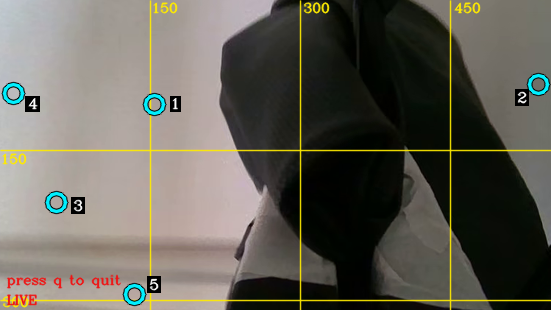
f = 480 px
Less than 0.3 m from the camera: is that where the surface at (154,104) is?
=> Nope
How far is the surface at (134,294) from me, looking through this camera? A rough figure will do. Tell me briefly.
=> Somewhere near 0.49 m.
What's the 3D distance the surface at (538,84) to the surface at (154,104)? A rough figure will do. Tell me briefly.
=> Roughly 0.38 m.
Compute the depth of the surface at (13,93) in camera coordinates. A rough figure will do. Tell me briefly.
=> It's roughly 0.62 m from the lens.
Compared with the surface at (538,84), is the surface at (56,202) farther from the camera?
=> Yep
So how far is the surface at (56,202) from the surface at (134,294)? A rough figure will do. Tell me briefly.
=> It's about 0.15 m.
